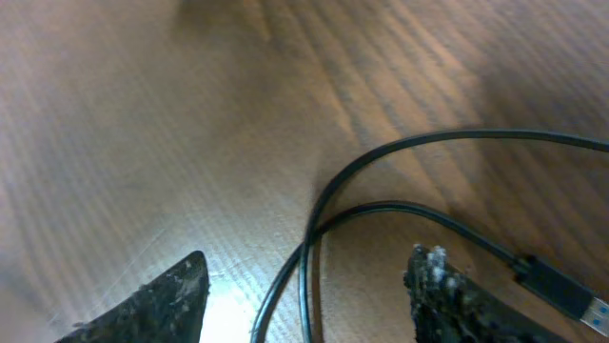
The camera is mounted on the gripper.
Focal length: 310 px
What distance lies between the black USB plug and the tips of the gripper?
12.1 centimetres
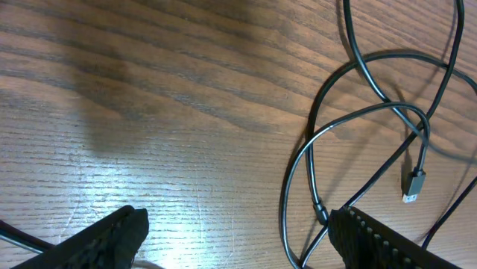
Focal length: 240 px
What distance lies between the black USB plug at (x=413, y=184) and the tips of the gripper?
23.2 centimetres
